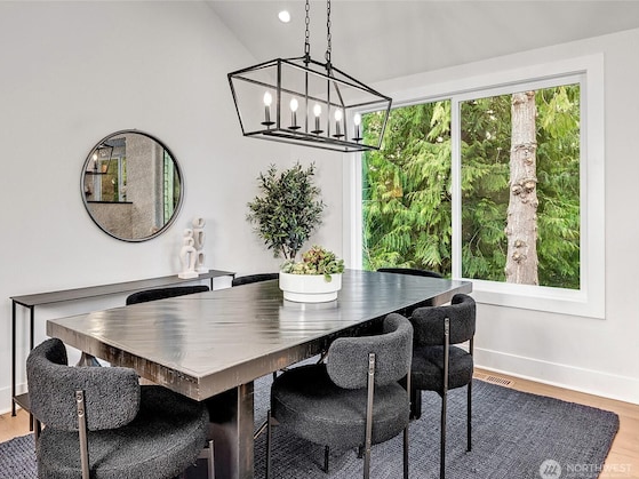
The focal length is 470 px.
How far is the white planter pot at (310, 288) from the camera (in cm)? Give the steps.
Edges: (279, 287), (341, 288)
Actual size ≈ 32.5 cm
Size in the image = sqrt((341 - 279)^2 + (288 - 287)^2) = 62 px
Depth = focal length * actual size / size in the image = 470 * 32.5 / 62 = 246.4 cm
